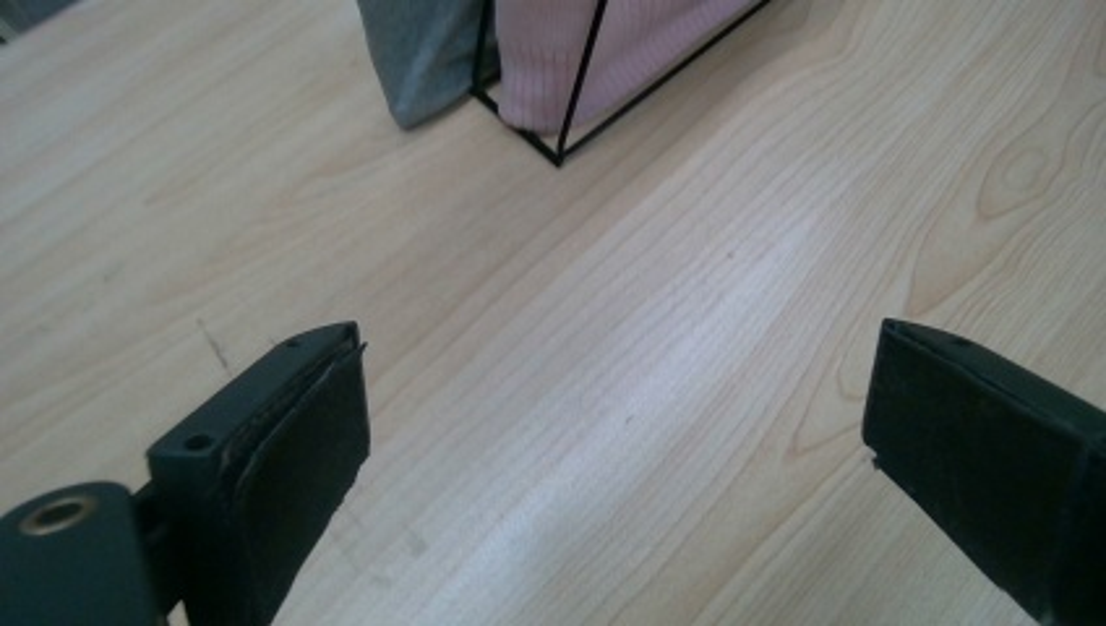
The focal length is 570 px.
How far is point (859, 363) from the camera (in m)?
0.21
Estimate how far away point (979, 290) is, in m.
0.21
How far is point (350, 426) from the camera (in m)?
0.09
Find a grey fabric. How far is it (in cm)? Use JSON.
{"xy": [421, 32], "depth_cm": 24.7}
